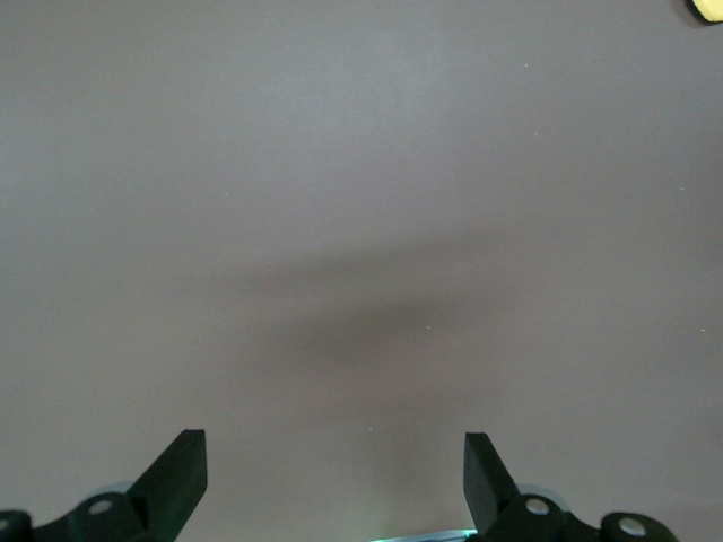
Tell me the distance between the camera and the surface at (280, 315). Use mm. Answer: roughly 556 mm
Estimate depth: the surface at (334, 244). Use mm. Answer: roughly 533 mm
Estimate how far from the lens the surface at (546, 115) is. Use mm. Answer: roughly 501 mm
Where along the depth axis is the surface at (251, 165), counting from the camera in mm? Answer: roughly 508 mm
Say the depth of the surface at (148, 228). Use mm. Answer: roughly 525 mm
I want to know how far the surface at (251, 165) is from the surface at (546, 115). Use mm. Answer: roughly 345 mm
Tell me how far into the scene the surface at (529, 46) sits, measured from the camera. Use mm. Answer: roughly 482 mm
